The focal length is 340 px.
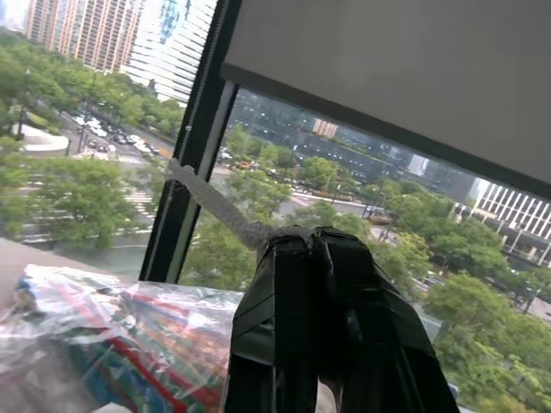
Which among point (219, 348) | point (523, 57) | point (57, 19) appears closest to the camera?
point (219, 348)

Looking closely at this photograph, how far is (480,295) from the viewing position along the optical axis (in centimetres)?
95.5

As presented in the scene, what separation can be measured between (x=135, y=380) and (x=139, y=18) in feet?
2.927

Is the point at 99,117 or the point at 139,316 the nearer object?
the point at 139,316

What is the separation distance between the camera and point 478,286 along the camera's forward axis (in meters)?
0.953

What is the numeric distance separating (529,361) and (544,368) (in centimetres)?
4.4

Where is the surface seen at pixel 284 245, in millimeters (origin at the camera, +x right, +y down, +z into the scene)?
(4, 11, 97)

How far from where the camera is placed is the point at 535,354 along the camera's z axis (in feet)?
3.238

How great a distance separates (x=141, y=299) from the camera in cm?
43.2

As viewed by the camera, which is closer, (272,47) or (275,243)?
(275,243)

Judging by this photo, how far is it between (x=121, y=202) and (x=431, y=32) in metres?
0.900

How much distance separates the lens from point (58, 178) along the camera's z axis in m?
1.013

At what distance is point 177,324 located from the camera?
15.81 inches

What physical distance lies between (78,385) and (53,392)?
0.021m

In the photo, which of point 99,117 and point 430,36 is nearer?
point 430,36

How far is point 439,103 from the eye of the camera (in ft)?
1.811

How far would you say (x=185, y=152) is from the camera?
64.8 centimetres

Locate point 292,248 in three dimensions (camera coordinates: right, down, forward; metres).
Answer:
(0.005, 0.011, 0.085)

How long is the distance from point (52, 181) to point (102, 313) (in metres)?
0.794

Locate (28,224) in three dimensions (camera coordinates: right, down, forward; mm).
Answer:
(-751, 55, 1039)

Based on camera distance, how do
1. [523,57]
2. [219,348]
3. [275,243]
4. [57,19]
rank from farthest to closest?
[57,19] → [523,57] → [219,348] → [275,243]

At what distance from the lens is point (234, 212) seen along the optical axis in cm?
9.8

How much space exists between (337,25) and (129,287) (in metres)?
0.515
